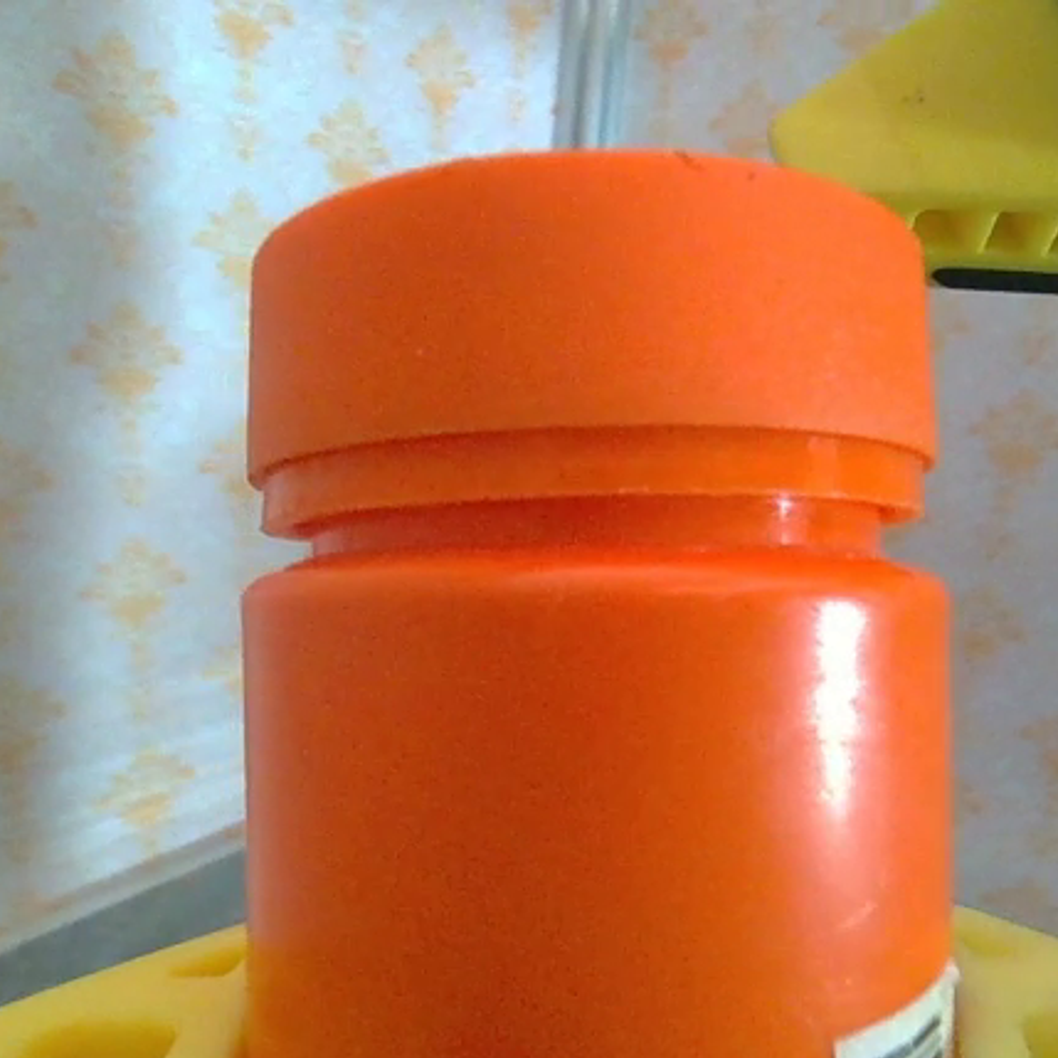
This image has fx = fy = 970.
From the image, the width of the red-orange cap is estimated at 1.8 cm.
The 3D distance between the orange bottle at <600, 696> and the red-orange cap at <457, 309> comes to 2.3 cm.
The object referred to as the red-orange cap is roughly 4.5 cm long.
